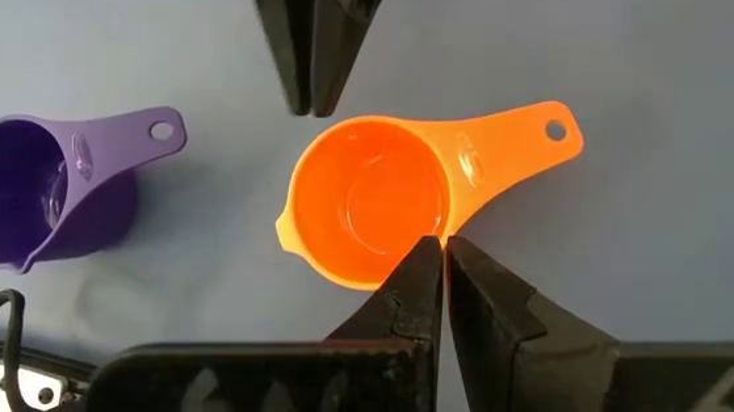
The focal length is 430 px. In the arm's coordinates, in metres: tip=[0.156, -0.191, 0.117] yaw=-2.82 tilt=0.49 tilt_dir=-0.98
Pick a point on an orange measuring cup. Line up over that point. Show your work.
Orange measuring cup: at (395, 176)
Where the gripper would land: (456, 242)
Offset right in the image ≈ -0.029 m
Offset up in the image ≈ 0.034 m
Image right, in the arm's axes = (cos(yaw), sin(yaw)) = (cos(-2.82), sin(-2.82)) = (-0.949, -0.316)
Image up, in the arm's axes = (-sin(yaw), cos(yaw)) = (0.316, -0.949)
Move = offset right · image right + offset up · image up = -0.029 · (-0.949, -0.316) + 0.034 · (0.316, -0.949) = (0.038, -0.023) m
Target = tip + move = (0.156, -0.191) + (0.038, -0.023) = (0.194, -0.214) m
Distance to move = √(0.038² + (-0.023)²) = 0.044 m
Lined up before moving (within 0.02 m)? 0.044 ≥ 0.02, so no
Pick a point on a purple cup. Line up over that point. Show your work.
Purple cup: at (66, 156)
Where the gripper would land: (456, 242)
Offset right in the image ≈ -0.194 m
Offset up in the image ≈ 0.045 m
Image right, in the arm's axes = (cos(yaw), sin(yaw)) = (cos(-2.82), sin(-2.82)) = (-0.949, -0.316)
Image up, in the arm's axes = (-sin(yaw), cos(yaw)) = (0.316, -0.949)
Move = offset right · image right + offset up · image up = -0.194 · (-0.949, -0.316) + 0.045 · (0.316, -0.949) = (0.198, 0.019) m
Target = tip + move = (0.156, -0.191) + (0.198, 0.019) = (0.354, -0.172) m
Distance to move = √(0.198² + 0.019²) = 0.199 m
Lined up before moving (within 0.02 m)? 0.199 ≥ 0.02, so no
